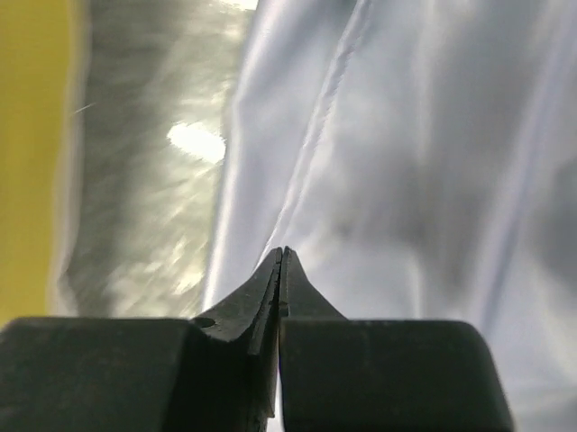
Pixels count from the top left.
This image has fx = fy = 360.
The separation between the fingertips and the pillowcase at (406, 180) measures 6.8 centimeters.
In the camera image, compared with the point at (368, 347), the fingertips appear higher.
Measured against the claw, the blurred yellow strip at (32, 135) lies left.
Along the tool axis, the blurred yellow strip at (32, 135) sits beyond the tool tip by 4.7 centimeters.
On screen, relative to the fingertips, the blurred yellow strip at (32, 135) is higher.
